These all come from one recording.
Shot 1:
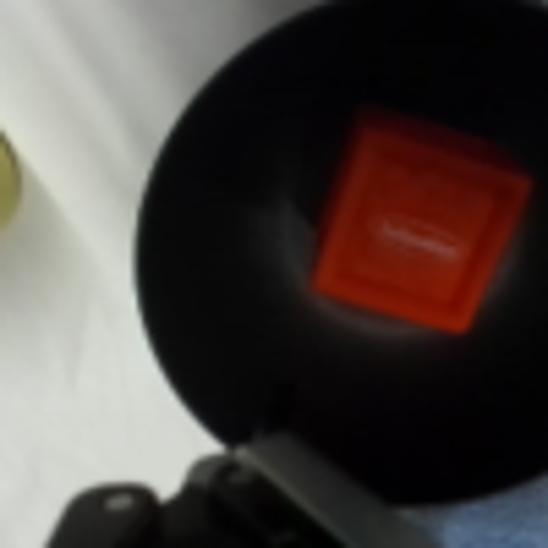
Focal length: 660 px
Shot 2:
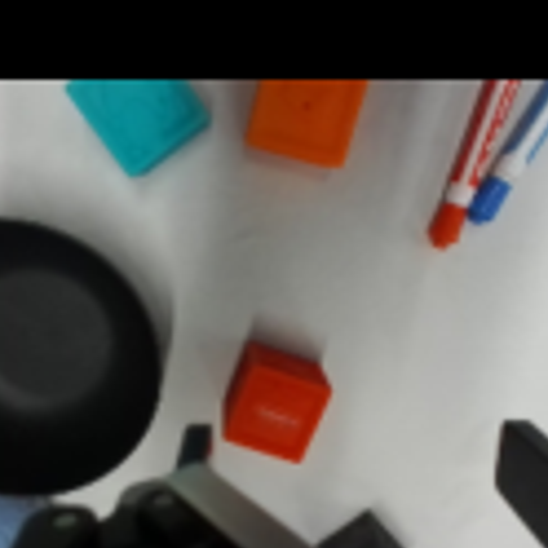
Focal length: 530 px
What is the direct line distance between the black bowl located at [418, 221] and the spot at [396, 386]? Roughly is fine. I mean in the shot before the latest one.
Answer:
0.08 m.
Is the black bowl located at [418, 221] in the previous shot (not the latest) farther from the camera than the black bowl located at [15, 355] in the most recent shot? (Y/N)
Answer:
N.
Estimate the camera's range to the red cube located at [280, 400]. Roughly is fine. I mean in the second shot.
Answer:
0.34 m.
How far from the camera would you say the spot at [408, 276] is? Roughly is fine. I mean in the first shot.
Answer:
0.23 m.
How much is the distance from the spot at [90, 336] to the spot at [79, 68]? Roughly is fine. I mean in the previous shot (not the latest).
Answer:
0.11 m.
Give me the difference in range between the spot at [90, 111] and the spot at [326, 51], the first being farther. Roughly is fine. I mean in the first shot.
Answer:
0.05 m.
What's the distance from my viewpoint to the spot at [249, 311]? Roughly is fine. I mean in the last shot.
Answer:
0.38 m.
